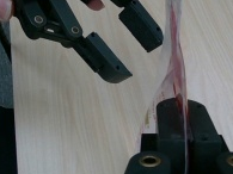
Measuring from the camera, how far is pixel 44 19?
17.1 centimetres

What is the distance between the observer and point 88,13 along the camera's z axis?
0.433m

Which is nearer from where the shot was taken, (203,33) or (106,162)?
(106,162)

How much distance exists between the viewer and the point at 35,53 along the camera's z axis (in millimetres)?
396

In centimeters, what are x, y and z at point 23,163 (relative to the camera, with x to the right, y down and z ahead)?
(-10.6, 9.0, 31.3)

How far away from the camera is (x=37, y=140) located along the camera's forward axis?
1.073 ft

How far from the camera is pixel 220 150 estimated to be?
2.87 inches

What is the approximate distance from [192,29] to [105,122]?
0.207 m

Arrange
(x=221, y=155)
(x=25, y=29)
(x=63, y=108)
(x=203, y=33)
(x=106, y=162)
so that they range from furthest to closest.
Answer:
(x=203, y=33), (x=63, y=108), (x=106, y=162), (x=25, y=29), (x=221, y=155)

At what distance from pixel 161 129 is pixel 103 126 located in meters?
0.252

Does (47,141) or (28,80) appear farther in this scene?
(28,80)

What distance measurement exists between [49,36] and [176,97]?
0.349ft

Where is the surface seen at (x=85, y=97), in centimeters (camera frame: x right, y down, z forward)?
(-3.9, 1.4, 35.4)

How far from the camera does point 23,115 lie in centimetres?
34.6

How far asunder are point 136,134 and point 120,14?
0.159 meters

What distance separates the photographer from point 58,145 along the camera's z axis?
32.1 centimetres

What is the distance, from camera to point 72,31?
172 millimetres

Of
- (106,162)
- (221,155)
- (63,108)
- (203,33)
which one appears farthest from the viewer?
(203,33)

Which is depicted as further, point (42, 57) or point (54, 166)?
point (42, 57)

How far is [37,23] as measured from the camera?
0.169m

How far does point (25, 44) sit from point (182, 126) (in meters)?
0.363

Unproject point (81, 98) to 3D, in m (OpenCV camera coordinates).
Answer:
(-0.044, 0.016, 0.353)

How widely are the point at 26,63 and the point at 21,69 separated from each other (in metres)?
0.012
